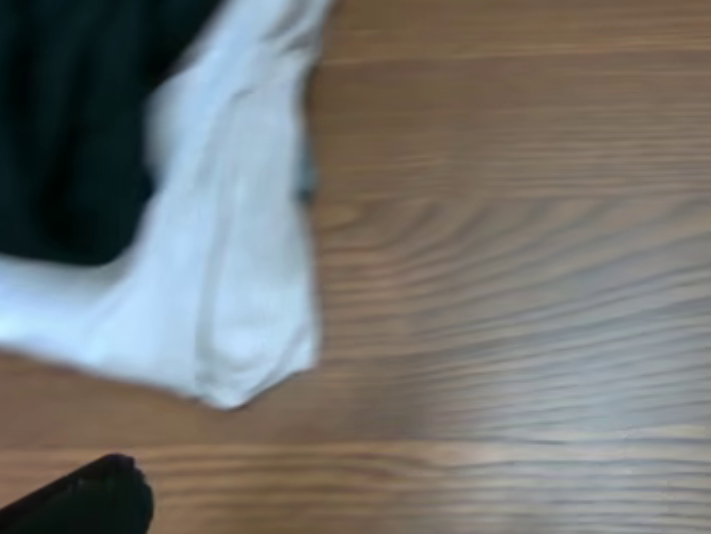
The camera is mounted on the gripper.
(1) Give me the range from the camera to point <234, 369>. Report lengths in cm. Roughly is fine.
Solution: about 30 cm
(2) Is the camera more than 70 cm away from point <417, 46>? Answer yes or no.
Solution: no
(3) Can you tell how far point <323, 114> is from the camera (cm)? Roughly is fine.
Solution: about 37 cm
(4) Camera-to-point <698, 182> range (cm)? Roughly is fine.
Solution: about 32 cm
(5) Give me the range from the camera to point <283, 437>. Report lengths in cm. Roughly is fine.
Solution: about 32 cm
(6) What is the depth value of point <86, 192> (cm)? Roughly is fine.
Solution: about 28 cm
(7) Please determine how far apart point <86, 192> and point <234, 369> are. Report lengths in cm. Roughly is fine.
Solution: about 10 cm
